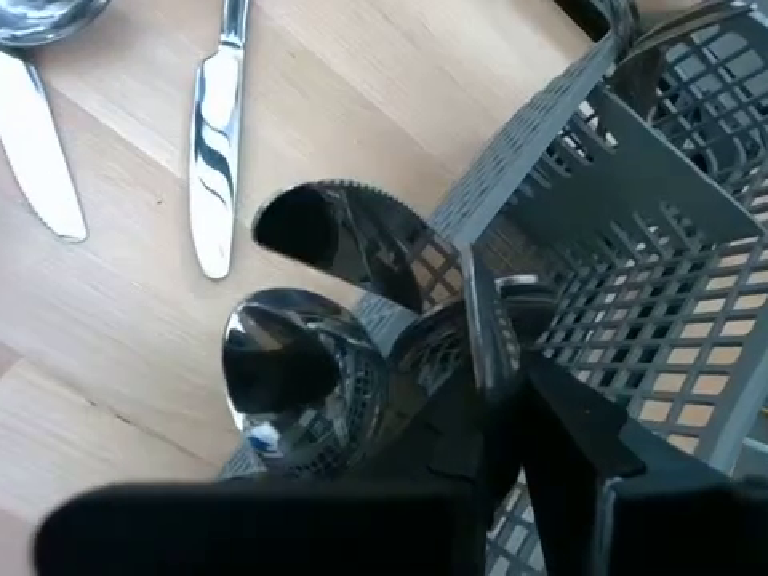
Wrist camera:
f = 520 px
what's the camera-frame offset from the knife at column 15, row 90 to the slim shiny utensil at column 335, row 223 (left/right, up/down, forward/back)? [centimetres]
15.7cm right, 6.7cm down, 10.8cm back

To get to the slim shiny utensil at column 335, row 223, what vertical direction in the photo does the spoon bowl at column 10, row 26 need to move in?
Down

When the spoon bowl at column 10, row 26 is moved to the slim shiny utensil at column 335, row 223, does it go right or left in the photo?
Right

